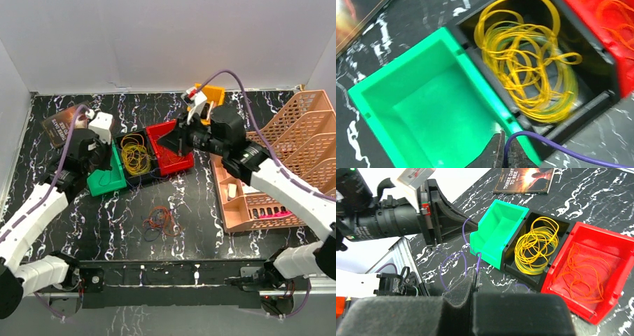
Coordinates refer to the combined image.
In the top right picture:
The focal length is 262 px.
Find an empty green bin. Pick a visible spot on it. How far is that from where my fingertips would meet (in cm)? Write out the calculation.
Where the fingertips would meet: pixel (505, 138), depth ~ 14.9 cm
Empty green bin: pixel (421, 110), depth ~ 33.7 cm
Ahead = object depth - fingertip depth = 33.7 - 14.9 = 18.8 cm
Right of the fingertips ~ -11.1 cm
Down from the fingertips ~ -1.4 cm
Straight-line distance = sqrt(ahead**2 + right**2 + down**2) = sqrt(18.8**2 + (-11.1)**2 + (-1.4)**2) = 21.9 cm
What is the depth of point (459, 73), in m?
0.344
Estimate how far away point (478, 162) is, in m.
0.099
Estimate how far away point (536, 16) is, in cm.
33.5
